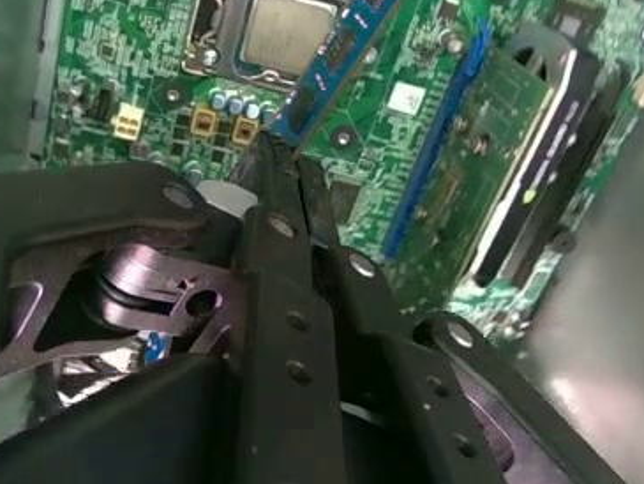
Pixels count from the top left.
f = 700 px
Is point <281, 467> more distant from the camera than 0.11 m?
No

